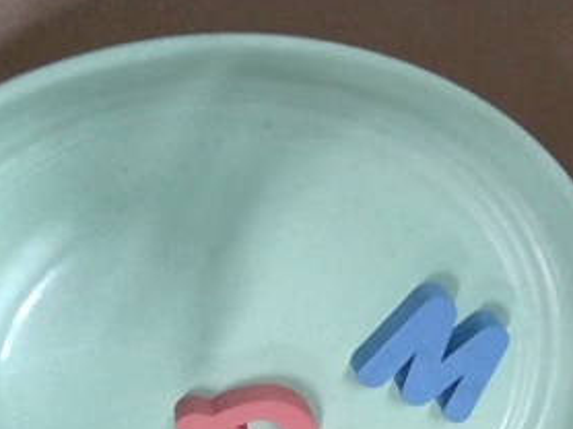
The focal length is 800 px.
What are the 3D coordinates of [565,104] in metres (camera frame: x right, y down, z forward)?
(0.071, -0.028, 0.198)

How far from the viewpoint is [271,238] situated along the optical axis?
0.645ft

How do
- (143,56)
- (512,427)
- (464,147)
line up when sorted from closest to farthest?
(143,56)
(464,147)
(512,427)

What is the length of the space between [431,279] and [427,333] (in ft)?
0.046

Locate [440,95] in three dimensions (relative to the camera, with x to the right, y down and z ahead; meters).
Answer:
(0.031, -0.024, 0.163)

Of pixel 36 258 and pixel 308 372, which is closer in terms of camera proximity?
pixel 36 258

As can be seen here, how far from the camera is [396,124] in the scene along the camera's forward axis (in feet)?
0.600

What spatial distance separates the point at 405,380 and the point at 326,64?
90 mm

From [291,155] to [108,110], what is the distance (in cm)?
4.1

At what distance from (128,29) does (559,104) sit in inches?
4.05

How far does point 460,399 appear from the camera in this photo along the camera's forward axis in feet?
0.704

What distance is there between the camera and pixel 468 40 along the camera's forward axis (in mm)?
189

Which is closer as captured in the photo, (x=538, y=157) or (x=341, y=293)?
(x=538, y=157)

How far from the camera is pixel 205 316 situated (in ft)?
0.663

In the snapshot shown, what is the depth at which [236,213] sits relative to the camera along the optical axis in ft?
0.633

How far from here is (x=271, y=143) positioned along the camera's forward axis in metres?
0.186

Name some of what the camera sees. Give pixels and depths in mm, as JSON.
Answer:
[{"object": "pale mint green plate", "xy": [15, 252], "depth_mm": 188}]

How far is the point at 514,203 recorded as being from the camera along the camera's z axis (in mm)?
188
